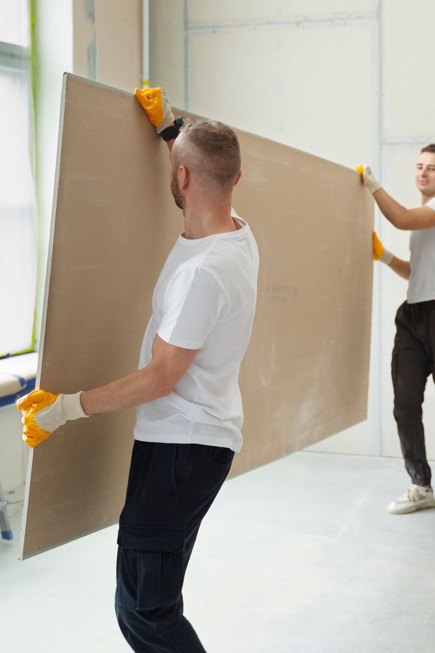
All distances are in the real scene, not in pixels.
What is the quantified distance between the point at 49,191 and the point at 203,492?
2.88 m

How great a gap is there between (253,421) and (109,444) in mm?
755

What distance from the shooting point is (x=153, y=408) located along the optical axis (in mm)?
2203

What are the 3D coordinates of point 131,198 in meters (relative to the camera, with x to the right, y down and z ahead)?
(-0.19, -0.29, 2.35)

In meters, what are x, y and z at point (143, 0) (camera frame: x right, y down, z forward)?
(-0.40, -1.77, 5.59)

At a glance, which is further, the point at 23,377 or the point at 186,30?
the point at 186,30

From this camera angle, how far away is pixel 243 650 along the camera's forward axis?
3.09 m

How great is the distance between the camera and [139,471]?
223 cm

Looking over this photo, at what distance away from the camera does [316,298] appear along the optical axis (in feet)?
11.8

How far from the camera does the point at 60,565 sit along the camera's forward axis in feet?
12.4

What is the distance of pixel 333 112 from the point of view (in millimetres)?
5410

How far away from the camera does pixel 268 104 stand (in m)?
5.51

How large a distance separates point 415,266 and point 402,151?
109cm

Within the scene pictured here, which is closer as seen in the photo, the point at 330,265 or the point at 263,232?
the point at 263,232

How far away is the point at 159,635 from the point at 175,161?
100 cm

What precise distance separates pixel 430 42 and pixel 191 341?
12.0ft

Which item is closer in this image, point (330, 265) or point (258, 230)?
point (258, 230)

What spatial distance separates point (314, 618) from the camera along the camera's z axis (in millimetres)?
3324

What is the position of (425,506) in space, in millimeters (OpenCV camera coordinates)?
(868, 748, 4491)

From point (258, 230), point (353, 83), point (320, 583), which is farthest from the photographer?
point (353, 83)

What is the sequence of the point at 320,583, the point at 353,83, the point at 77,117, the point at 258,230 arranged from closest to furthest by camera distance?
the point at 77,117, the point at 258,230, the point at 320,583, the point at 353,83

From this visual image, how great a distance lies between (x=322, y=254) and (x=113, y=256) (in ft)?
4.66

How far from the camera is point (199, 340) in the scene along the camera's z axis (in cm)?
207
